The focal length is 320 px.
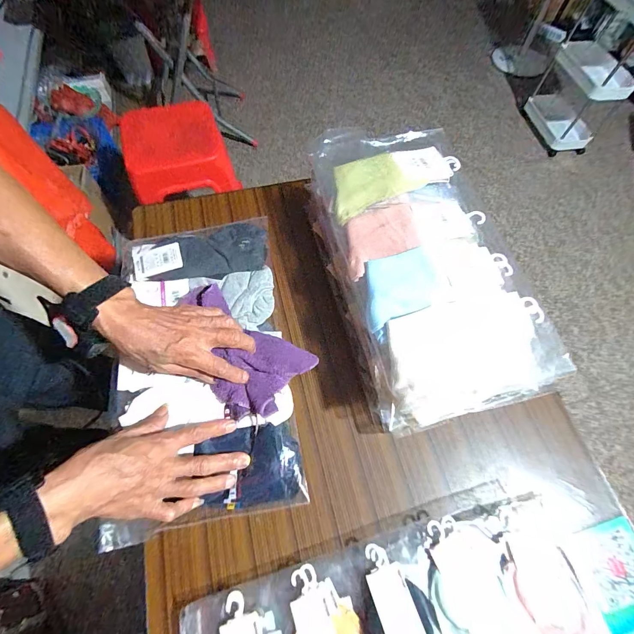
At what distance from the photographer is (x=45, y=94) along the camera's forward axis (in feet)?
4.94

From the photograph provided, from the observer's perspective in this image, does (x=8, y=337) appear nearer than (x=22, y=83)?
Yes

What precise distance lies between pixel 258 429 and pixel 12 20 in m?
1.70

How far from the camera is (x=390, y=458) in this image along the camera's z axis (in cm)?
43.2

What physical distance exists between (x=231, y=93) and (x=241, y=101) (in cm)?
6.8

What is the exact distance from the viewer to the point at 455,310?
1.305 ft

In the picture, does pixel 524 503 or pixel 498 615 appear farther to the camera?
pixel 524 503

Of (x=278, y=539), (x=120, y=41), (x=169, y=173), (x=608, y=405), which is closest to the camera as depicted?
(x=278, y=539)

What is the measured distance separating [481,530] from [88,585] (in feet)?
3.79

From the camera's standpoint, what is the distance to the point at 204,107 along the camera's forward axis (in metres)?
1.15

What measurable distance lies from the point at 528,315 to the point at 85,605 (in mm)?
1328

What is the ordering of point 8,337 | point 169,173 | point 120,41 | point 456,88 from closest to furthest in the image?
point 8,337
point 169,173
point 120,41
point 456,88

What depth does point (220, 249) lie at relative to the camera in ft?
1.76

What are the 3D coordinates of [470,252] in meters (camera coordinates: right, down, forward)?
(0.212, -0.089, 0.447)

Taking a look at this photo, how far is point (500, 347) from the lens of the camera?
0.40 m

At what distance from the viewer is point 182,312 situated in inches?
15.93

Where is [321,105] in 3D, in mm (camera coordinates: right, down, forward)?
(27, -1400, 2140)

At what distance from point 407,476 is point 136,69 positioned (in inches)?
96.74

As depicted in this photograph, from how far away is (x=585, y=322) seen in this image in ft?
4.47

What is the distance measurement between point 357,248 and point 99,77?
2.00 m

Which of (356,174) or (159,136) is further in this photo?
(159,136)

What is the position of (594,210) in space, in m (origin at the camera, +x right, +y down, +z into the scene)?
(1.426, -0.544, 1.659)

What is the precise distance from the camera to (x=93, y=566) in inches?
38.36
